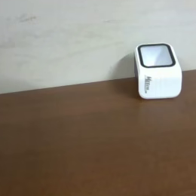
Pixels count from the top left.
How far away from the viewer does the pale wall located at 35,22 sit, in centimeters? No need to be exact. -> Roughly 55 cm.
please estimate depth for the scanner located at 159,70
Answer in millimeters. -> Approximately 513 mm.
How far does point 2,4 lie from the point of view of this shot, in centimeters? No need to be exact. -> Close to 53 cm.
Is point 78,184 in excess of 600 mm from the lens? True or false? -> false
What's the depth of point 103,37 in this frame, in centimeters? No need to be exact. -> Point 103,37 sits about 59 cm away.
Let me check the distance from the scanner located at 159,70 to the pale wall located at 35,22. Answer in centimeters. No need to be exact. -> About 29 cm.
